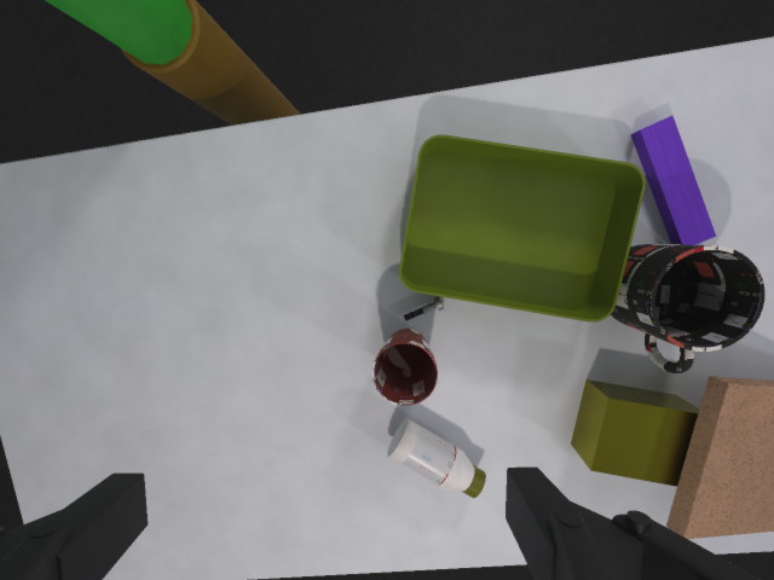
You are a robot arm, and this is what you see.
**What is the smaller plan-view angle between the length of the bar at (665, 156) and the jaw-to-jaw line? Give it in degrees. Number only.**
66

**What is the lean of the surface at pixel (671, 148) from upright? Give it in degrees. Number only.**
90

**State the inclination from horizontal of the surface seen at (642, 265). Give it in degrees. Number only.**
90

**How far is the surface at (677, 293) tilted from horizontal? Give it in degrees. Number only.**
1

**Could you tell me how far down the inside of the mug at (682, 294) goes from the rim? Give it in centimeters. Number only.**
8.5

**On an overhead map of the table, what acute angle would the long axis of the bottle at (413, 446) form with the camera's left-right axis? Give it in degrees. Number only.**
30

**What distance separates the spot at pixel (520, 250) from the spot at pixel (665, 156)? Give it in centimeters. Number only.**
15.6

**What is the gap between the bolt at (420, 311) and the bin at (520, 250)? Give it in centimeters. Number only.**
0.6

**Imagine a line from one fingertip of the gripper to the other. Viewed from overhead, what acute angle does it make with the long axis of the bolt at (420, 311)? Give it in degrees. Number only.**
25

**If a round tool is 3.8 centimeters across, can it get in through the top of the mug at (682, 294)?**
yes

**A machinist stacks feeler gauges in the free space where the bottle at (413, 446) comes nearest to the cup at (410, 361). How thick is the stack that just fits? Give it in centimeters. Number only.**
4.7

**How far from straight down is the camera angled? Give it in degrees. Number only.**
9

